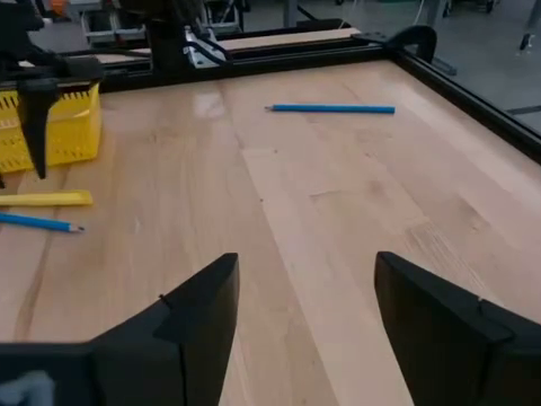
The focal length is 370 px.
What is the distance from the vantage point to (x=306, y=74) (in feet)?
1.886

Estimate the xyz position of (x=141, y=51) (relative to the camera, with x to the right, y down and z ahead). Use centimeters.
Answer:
(-23.6, -27.7, 66.0)

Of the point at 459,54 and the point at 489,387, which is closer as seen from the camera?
the point at 489,387

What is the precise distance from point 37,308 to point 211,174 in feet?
0.633

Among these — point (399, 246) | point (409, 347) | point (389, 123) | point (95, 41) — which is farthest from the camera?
point (95, 41)

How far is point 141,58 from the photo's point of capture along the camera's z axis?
0.630 metres

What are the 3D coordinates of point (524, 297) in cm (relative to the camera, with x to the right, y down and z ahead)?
(18.5, 6.8, 26.0)

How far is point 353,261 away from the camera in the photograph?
0.290 metres

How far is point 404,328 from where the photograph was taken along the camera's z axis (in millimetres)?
85

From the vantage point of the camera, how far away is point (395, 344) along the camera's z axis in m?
0.091

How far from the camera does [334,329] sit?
245mm

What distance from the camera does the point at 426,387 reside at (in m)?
0.076

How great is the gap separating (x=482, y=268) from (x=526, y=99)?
2.706 metres

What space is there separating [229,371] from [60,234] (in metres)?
0.201

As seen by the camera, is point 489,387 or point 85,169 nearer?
point 489,387

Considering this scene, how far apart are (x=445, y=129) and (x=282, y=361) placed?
0.356m

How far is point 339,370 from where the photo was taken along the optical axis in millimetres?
224
